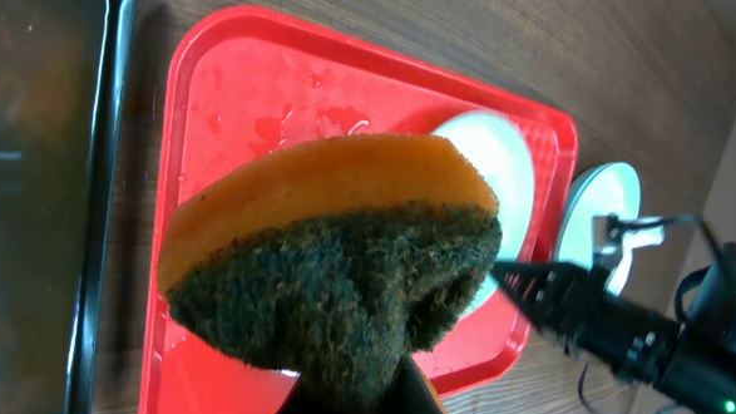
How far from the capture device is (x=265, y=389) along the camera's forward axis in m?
0.297

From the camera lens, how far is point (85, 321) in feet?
0.701

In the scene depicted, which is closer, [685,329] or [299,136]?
[299,136]

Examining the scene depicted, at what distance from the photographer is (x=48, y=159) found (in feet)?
0.631

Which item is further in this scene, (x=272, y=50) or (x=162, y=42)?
(x=272, y=50)

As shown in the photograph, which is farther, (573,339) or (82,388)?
(573,339)

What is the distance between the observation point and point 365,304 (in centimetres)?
6.4

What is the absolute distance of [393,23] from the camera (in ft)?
0.942

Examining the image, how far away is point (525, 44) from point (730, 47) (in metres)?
0.522

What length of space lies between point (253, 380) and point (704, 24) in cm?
72.9

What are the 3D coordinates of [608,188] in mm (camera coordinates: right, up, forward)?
(302, 23, 511)

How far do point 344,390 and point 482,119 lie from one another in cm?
30.9

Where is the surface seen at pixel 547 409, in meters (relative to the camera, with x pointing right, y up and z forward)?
(0.260, -0.294, 0.588)

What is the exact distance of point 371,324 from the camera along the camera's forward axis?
64 mm

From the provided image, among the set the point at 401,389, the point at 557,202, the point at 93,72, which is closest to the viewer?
the point at 401,389

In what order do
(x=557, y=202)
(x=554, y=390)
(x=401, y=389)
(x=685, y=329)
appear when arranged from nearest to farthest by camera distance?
(x=401, y=389), (x=685, y=329), (x=557, y=202), (x=554, y=390)

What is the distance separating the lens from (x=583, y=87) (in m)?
0.440

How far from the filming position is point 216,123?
0.233m

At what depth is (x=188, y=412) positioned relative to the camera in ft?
0.876

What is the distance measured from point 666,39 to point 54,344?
693 millimetres

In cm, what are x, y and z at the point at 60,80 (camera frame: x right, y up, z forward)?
(-14.5, 5.9, 18.8)

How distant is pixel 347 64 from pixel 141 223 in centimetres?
16.0

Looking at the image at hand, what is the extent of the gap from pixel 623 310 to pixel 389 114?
0.240 metres
